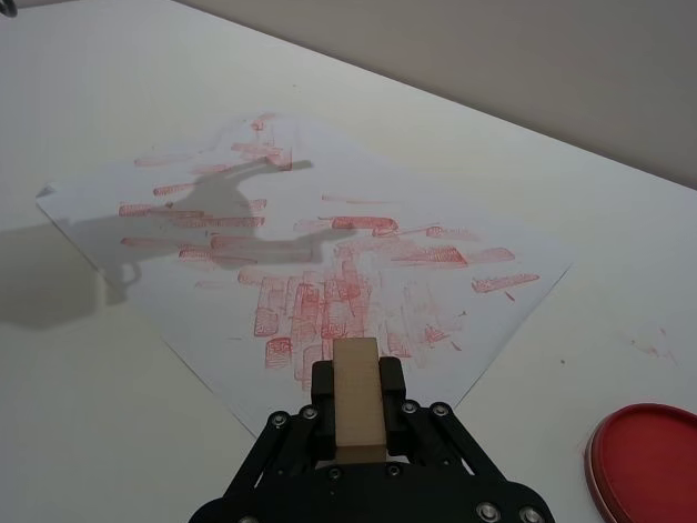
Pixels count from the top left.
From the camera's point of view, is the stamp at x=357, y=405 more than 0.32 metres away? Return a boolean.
false
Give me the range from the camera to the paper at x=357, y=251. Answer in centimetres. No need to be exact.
26 centimetres
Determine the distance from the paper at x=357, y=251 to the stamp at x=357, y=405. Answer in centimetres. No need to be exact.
12 centimetres
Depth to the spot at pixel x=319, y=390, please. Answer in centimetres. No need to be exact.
15 centimetres
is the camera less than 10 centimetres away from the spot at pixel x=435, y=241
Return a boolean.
false
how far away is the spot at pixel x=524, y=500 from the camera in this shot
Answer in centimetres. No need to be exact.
10 centimetres
